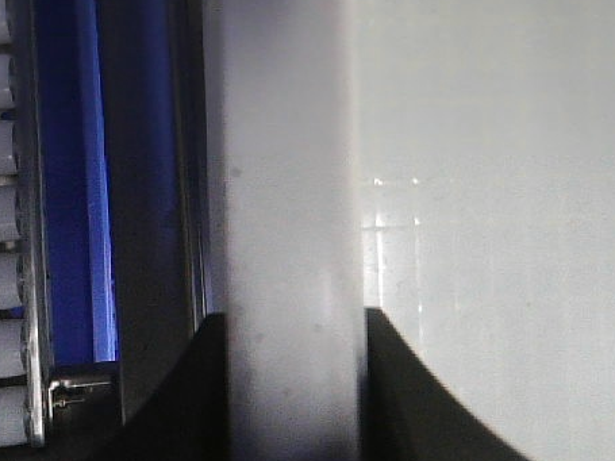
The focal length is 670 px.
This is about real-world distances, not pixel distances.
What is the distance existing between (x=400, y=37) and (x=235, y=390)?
0.231 metres

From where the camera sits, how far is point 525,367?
30.5 cm

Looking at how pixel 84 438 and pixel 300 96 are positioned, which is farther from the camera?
pixel 84 438

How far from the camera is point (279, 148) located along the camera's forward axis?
0.093m

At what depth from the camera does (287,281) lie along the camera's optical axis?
9.3 cm

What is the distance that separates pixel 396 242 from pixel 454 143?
51 millimetres

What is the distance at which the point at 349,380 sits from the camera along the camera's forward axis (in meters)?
0.094

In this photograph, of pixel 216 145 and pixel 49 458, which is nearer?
pixel 216 145

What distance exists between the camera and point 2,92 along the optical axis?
0.344 metres

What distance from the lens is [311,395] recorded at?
9.4cm

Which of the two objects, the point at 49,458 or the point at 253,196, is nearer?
the point at 253,196

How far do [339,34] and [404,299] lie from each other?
217 millimetres

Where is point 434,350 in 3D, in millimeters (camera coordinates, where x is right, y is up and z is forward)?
(55, -53, 299)

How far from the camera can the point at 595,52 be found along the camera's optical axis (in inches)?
11.93

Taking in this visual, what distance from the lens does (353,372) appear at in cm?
9.5

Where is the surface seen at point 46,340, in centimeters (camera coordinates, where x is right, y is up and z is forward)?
(-13.7, -5.7, 35.3)

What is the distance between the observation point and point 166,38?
0.332 m

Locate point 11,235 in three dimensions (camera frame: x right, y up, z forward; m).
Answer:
(-0.154, -0.003, 0.348)

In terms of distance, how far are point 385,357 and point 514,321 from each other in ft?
0.719

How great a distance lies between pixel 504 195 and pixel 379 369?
0.717ft

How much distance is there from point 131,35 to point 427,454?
12.01 inches
